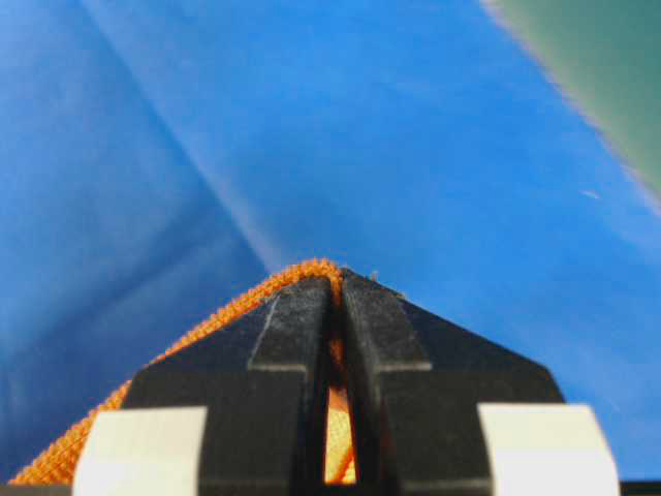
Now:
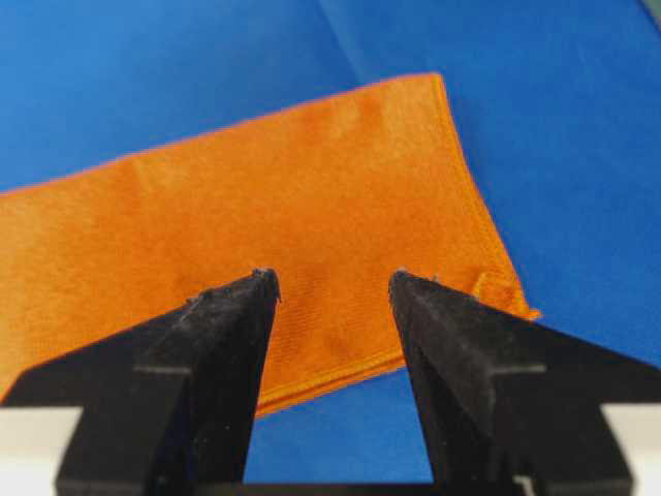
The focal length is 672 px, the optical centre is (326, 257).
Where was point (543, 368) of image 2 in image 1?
on the gripper
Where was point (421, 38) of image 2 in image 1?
out of view
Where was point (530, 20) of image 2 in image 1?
out of view
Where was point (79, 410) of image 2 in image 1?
on the gripper
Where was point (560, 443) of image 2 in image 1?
on the gripper
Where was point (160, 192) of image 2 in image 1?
out of view
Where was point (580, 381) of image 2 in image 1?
on the gripper
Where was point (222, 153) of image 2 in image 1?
out of view
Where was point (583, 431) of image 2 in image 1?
on the gripper
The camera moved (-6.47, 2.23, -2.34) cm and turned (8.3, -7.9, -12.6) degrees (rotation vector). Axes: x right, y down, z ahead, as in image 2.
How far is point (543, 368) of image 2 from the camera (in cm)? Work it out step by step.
Match in image 1: it moves with the camera, so can't triangulate
Depth ~ 9.6 cm
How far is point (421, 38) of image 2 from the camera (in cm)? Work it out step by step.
Match in image 1: out of view, so can't triangulate
Depth ~ 35.9 cm
